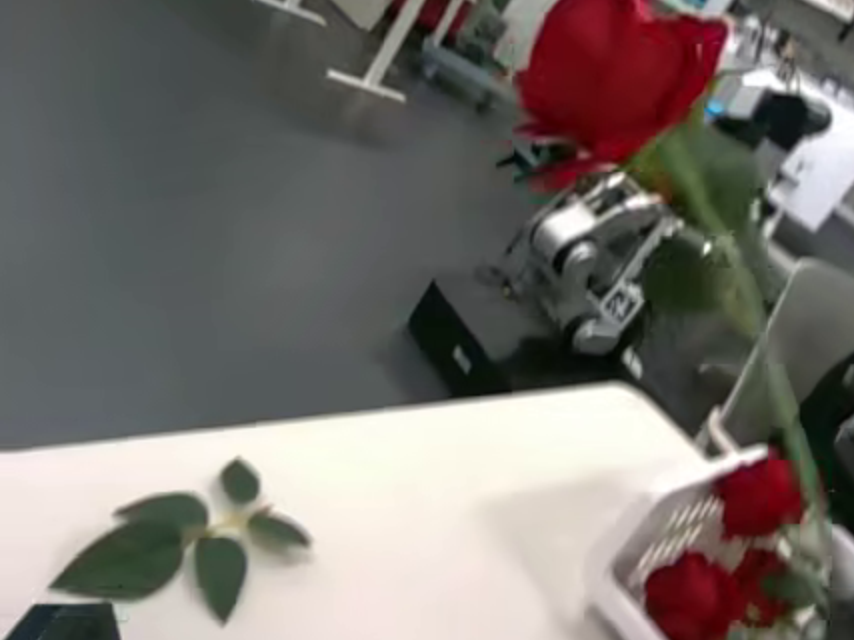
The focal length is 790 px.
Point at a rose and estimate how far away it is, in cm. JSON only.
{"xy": [759, 571], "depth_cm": 70.8}
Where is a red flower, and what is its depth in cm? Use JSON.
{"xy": [695, 603], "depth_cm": 62.2}
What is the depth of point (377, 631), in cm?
51.6
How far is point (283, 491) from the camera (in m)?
0.58
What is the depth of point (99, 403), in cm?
160.2
